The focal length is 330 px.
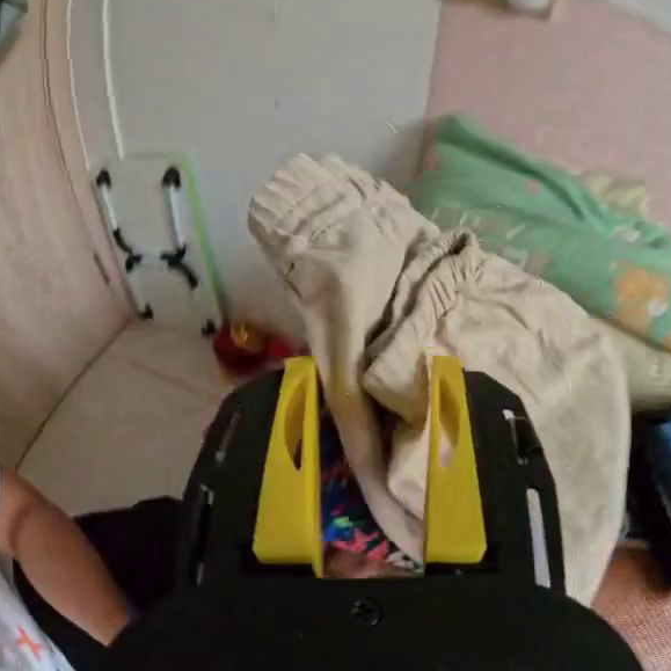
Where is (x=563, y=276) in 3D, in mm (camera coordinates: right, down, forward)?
(311, -90, 382)

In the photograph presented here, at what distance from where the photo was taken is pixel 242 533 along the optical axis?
0.206 feet

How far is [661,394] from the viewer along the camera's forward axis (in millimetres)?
285

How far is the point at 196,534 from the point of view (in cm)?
6.3

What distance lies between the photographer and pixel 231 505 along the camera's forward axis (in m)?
0.07

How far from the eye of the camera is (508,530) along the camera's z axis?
0.06 meters

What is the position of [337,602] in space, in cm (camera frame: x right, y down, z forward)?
(-0.1, 4.3, 4.3)

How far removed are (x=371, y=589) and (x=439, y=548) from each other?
1.9 cm

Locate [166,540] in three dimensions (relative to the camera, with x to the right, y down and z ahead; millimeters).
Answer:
(-231, 255, 352)

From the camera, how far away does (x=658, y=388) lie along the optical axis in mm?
285

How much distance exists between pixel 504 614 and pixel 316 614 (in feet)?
0.10

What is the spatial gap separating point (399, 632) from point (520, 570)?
29 millimetres

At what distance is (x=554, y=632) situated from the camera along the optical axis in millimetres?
31

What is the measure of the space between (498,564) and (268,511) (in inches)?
2.01

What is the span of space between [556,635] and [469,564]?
23 mm

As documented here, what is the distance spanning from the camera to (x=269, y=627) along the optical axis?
0.131 feet

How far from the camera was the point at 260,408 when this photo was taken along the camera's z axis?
0.313ft

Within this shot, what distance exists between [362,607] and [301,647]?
1.2 centimetres
